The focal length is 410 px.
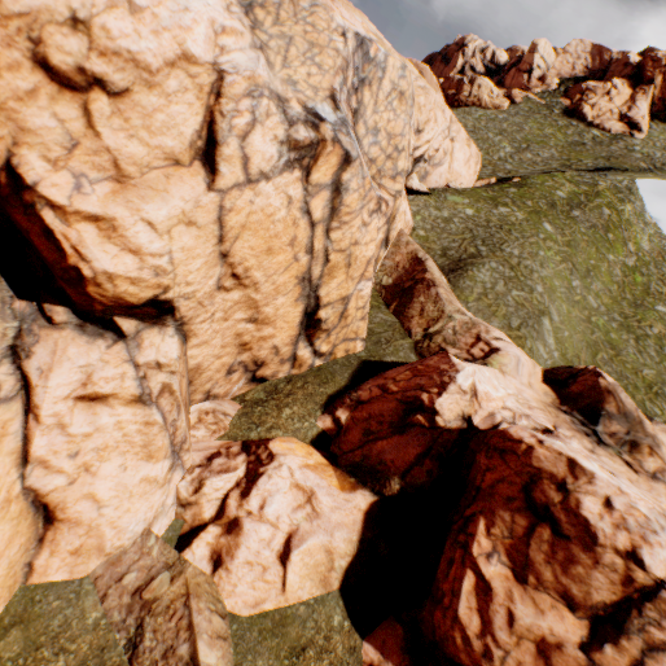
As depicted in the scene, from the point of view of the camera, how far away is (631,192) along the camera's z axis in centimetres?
4351

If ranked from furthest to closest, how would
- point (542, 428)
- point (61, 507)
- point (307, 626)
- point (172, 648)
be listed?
1. point (542, 428)
2. point (307, 626)
3. point (61, 507)
4. point (172, 648)

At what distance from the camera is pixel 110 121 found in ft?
33.8

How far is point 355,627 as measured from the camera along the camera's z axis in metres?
13.4

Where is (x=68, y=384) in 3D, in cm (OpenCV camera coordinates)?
(-781, 147, 1215)

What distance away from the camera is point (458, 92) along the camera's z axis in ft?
218

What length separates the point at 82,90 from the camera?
9659mm

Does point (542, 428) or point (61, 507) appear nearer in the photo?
point (61, 507)

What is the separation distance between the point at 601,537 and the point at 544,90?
8287 centimetres

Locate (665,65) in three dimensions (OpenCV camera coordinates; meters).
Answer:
(53.07, -42.94, 64.78)

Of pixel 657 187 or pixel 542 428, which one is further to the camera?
pixel 657 187

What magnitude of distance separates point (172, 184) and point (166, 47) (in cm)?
352

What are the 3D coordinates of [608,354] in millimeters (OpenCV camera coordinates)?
(19280, 1393, 29733)

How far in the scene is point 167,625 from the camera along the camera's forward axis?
11.7 m

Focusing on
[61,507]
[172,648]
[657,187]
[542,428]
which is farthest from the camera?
[657,187]

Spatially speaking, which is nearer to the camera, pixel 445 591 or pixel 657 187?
pixel 445 591

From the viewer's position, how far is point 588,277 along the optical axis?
34.5 metres

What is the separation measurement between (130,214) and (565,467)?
14706 mm

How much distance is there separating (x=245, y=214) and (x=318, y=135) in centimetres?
370

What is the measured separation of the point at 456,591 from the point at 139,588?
9079mm

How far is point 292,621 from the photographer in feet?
42.9

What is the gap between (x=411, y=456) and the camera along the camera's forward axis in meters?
16.2

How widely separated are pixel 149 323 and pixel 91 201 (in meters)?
4.21
